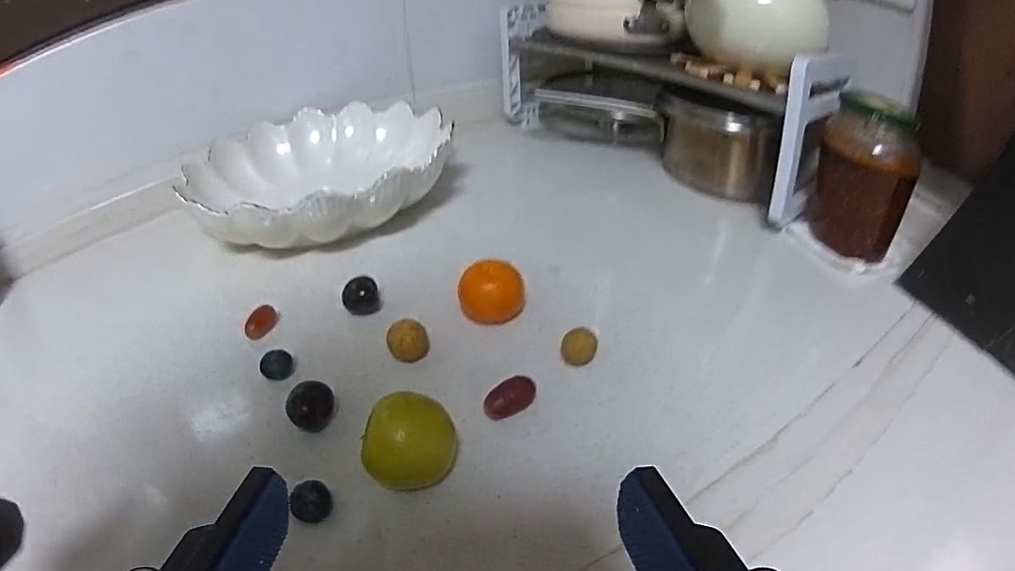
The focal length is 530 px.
Prompt: Is the width of the green apple above 30 mm? Yes or no?
Response: Yes

Prompt: I'm trying to tell which is farther from the camera, the green apple or the white counter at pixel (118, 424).
Response: The white counter

Prompt: Tell me the distance from the camera to the jar. Give it in mm.
Response: Around 341 mm

Prompt: Determine the distance from the white counter to the jar at pixel (865, 186). Give it in mm.
Response: Around 608 mm

